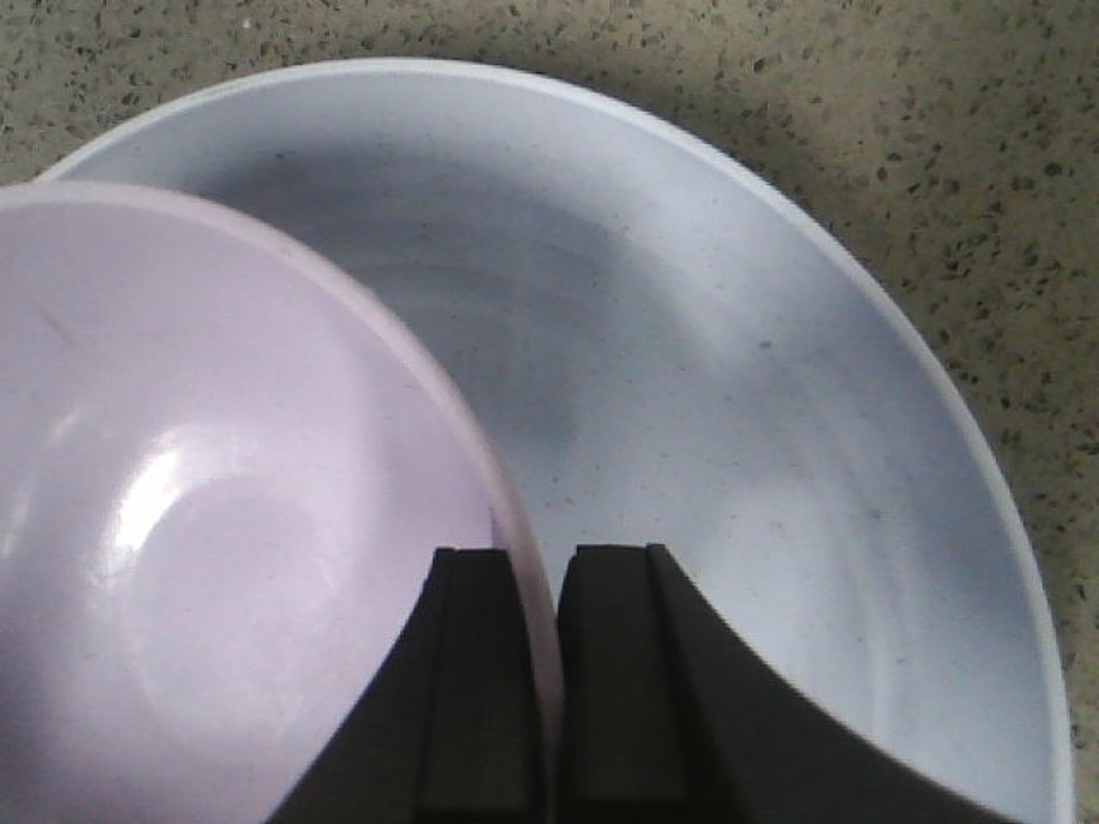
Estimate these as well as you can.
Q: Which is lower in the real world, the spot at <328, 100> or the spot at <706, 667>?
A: the spot at <328, 100>
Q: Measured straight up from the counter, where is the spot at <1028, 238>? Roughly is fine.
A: about 0 cm
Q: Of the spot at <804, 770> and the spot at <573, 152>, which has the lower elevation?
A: the spot at <573, 152>
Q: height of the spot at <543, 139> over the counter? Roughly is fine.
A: about 2 cm
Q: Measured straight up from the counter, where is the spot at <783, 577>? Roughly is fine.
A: about 0 cm
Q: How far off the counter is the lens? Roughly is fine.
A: about 16 cm
